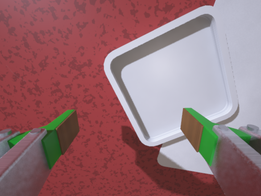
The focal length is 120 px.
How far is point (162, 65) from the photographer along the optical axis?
11.4cm

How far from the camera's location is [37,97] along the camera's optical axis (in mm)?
126

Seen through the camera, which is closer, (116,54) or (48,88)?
(116,54)

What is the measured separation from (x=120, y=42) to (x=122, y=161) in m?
0.136

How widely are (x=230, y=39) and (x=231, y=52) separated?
0.011 m

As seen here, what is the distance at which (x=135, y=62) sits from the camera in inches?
4.44

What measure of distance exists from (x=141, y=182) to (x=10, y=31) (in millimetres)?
214

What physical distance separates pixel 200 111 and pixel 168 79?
50 mm

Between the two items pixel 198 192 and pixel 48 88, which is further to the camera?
pixel 198 192

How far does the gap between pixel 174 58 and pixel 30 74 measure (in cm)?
13.6

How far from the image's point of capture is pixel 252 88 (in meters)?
0.125

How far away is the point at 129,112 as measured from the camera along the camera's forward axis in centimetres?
12.0

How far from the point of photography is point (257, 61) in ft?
0.383

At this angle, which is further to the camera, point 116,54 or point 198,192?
point 198,192

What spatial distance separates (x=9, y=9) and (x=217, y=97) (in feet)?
0.660

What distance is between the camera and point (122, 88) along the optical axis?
0.394ft

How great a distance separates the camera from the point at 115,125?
0.451 ft

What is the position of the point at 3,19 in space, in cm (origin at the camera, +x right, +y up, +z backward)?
(-10.7, 6.6, -10.4)

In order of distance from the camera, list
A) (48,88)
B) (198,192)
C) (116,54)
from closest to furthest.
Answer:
(116,54)
(48,88)
(198,192)

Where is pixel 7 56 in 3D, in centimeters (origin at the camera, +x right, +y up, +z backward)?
(-11.2, 3.8, -11.4)

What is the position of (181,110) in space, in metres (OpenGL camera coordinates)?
(0.053, -0.013, -0.129)

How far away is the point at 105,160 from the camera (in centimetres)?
15.3

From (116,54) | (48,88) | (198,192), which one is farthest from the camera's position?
(198,192)
